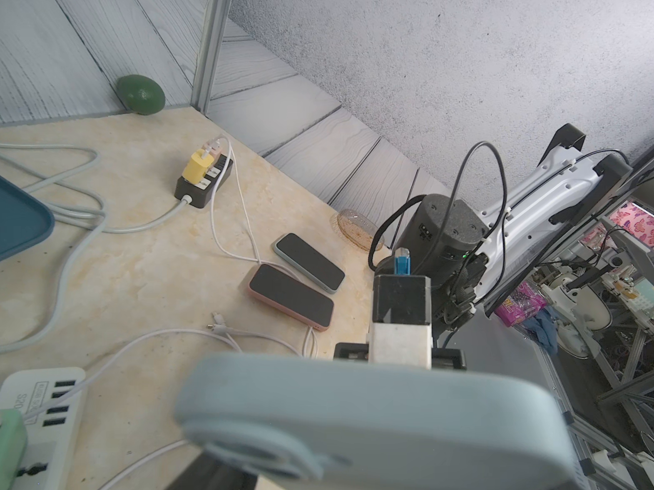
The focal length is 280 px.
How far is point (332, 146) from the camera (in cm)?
76.1
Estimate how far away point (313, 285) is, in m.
0.544
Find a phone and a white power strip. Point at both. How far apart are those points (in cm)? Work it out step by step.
Phone: pixel (274, 288), depth ≈ 46.4 cm
White power strip: pixel (30, 388), depth ≈ 22.9 cm
Offset in the image plane ≈ 13.9 cm
Depth offset = 46.4 − 22.9 = 23.5 cm
Total distance = √(offset in the image plane² + depth offset²) = √(13.9² + 23.5²) = 27.3 cm
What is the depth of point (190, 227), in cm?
46.1
